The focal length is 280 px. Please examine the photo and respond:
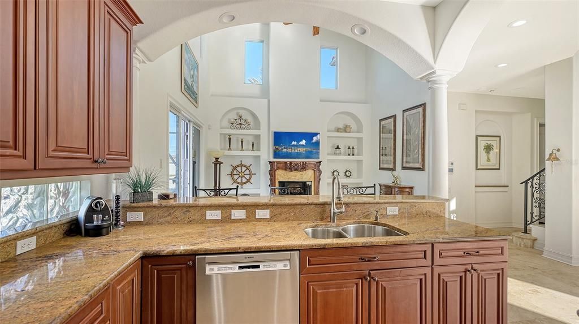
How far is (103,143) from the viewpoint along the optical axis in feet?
5.16

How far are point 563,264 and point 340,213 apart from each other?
3.62 m

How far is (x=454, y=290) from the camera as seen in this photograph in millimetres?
1933

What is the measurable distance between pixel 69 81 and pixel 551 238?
5720mm

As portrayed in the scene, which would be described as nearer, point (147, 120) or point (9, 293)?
point (9, 293)

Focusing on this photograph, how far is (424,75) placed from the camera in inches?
117

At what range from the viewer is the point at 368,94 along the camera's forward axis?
7277mm

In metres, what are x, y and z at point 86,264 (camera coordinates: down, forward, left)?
(0.50, 1.38, 1.00)

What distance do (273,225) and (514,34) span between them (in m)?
3.46

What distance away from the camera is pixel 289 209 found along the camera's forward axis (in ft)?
7.96

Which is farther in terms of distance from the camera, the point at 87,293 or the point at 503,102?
the point at 503,102

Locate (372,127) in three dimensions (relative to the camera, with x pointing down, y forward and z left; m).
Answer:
(-0.87, 7.07, -2.10)

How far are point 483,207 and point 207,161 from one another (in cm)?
614

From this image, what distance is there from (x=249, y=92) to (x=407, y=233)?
5.81 m

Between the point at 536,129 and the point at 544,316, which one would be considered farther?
the point at 536,129

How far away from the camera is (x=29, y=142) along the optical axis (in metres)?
1.08

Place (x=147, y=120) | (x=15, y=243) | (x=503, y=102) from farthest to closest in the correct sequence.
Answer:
(x=503, y=102) → (x=147, y=120) → (x=15, y=243)

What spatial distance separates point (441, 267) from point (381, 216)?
691 millimetres

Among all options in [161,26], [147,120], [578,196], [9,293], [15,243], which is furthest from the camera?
[578,196]

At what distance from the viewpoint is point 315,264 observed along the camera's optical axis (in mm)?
1759

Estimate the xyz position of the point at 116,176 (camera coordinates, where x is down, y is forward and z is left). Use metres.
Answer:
(0.12, 2.30, 1.43)

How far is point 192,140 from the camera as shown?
5.28m

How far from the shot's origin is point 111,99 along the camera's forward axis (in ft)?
5.37
